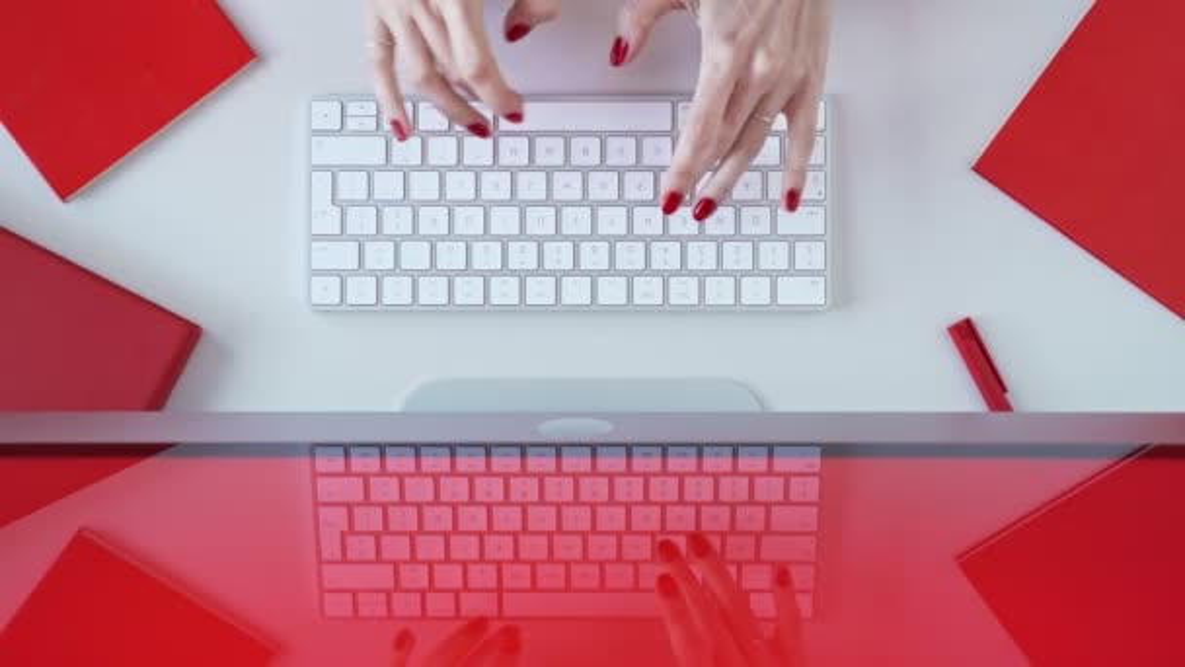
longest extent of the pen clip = 4.4cm
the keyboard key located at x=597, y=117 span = 8.6cm
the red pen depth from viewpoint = 80.4cm
